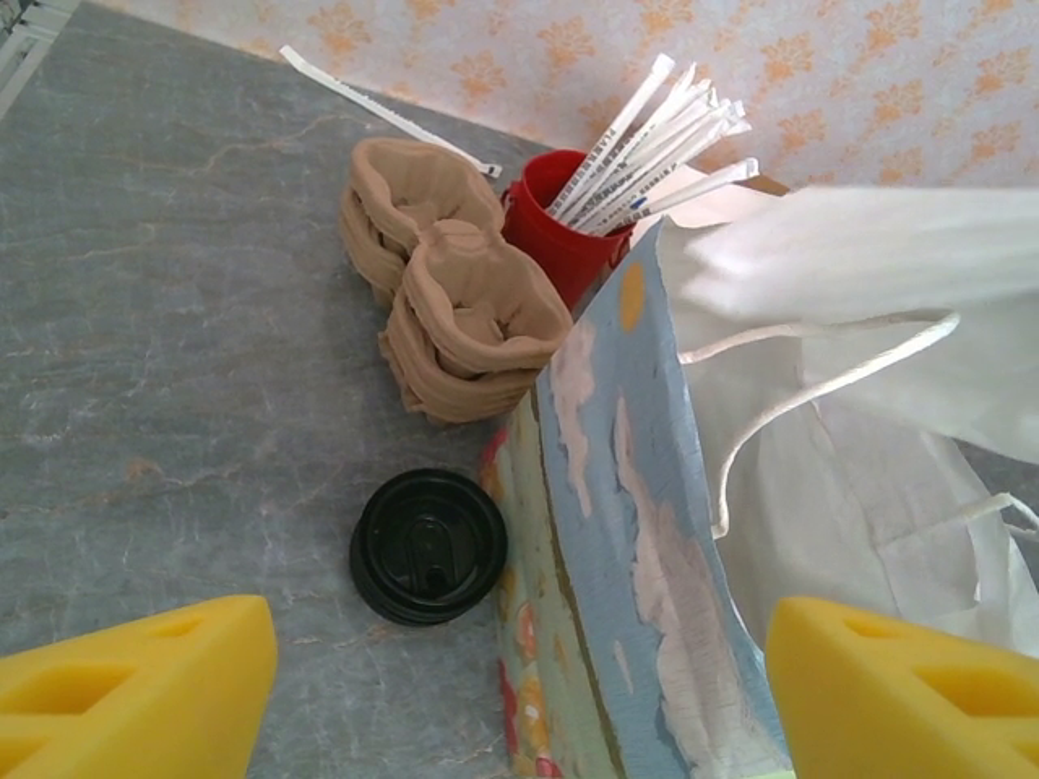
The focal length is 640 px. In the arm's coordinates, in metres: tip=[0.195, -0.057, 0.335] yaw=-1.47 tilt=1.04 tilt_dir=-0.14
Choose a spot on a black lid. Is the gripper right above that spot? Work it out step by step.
Black lid: pixel (427, 544)
Where the gripper would land: (311, 731)
Error right in the picture ≈ 0.051 m
Error up in the picture ≈ 0.102 m
Picture right, in the arm's axes = (cos(yaw), sin(yaw)) = (cos(-1.47), sin(-1.47)) = (0.101, -0.995)
Picture up, in the arm's axes = (-sin(yaw), cos(yaw)) = (0.995, 0.101)
Move = error right × picture right + error up × picture up = 0.051 × (0.101, -0.995) + 0.102 × (0.995, 0.101) = (0.107, -0.040) m
Target = tip + move = (0.195, -0.057) + (0.107, -0.040) = (0.302, -0.097) m
Distance to move = √(0.107² + (-0.040)²) = 0.114 m
Lined up (within 0.02 m)? 0.114 ≥ 0.02, so no
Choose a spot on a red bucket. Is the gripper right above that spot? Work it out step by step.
Red bucket: pixel (572, 255)
Where the gripper would land: (311, 731)
Error right in the picture ≈ 0.136 m
Error up in the picture ≈ 0.321 m
Picture right, in the arm's axes = (cos(yaw), sin(yaw)) = (cos(-1.47), sin(-1.47)) = (0.101, -0.995)
Picture up, in the arm's axes = (-sin(yaw), cos(yaw)) = (0.995, 0.101)
Move = error right × picture right + error up × picture up = 0.136 × (0.101, -0.995) + 0.321 × (0.995, 0.101) = (0.333, -0.103) m
Target = tip + move = (0.195, -0.057) + (0.333, -0.103) = (0.528, -0.160) m
Distance to move = √(0.333² + (-0.103)²) = 0.349 m
Lined up (within 0.02 m)? 0.349 ≥ 0.02, so no
